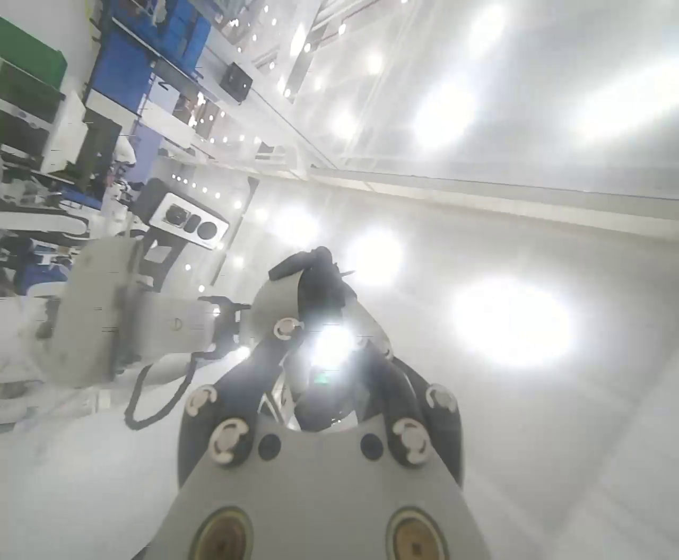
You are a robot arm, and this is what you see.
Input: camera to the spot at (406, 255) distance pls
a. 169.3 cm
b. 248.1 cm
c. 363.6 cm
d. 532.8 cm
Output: b.
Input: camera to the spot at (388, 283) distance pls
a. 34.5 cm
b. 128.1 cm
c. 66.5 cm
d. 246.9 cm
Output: d.
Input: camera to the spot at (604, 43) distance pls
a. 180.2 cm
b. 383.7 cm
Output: a.
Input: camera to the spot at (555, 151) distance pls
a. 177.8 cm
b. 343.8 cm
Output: a.
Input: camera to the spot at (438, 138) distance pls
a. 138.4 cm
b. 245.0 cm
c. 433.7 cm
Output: b.
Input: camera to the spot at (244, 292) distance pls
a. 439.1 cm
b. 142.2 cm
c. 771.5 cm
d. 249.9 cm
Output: a.
